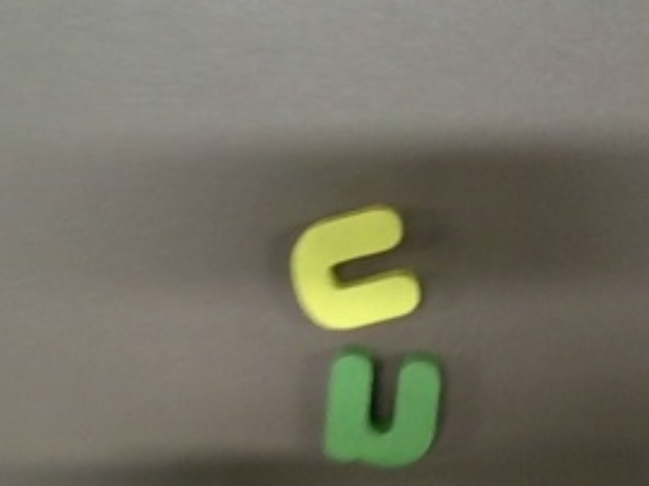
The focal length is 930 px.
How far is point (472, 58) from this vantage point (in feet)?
0.618

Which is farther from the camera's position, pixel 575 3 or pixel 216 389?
pixel 216 389

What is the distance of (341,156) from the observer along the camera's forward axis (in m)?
0.195

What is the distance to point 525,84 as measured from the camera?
189 millimetres

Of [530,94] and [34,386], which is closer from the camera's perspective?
[530,94]

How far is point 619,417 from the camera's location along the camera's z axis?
0.662ft

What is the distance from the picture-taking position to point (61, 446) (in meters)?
0.213

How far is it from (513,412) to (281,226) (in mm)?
65

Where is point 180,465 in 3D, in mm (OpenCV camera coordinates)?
(-32, 50, 212)

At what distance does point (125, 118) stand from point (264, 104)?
0.030m

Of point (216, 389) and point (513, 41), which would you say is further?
point (216, 389)

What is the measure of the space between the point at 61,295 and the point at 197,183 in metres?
0.040

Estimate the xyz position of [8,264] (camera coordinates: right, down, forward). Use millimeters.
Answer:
(-69, 5, 205)

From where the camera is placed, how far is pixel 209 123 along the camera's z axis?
19.6 cm

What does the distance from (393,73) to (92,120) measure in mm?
64

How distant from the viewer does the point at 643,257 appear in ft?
0.637

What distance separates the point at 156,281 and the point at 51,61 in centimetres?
5.1

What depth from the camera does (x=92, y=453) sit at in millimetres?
213

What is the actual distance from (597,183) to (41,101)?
0.118 meters

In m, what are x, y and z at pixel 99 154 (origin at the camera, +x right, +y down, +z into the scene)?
(-0.048, -0.019, 0.199)

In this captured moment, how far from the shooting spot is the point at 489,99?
0.190m
